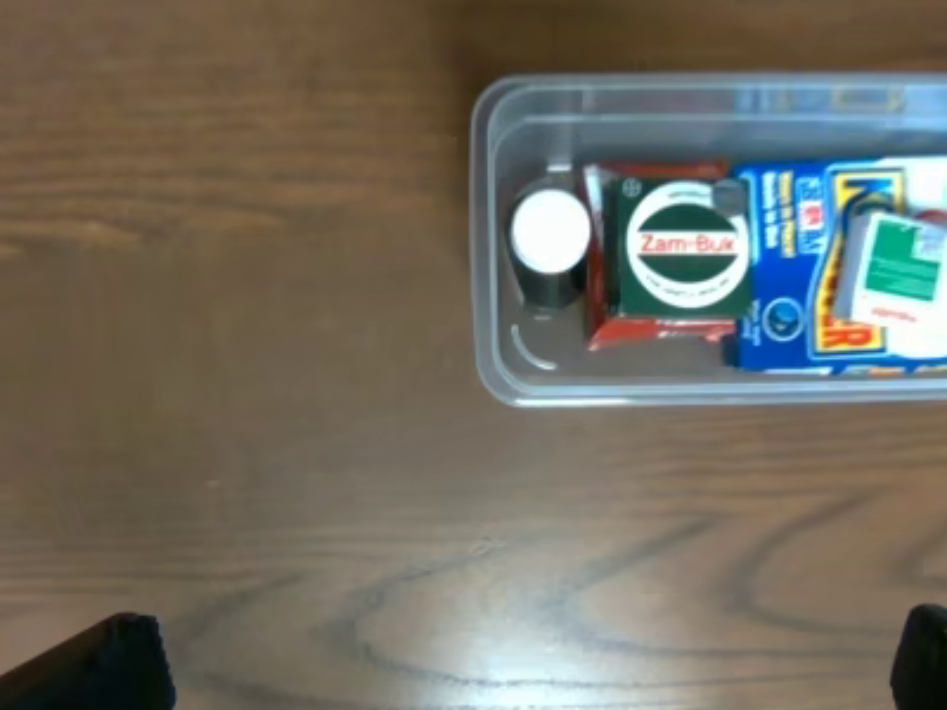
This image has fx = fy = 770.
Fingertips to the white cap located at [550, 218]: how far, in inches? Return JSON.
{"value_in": 8.4}
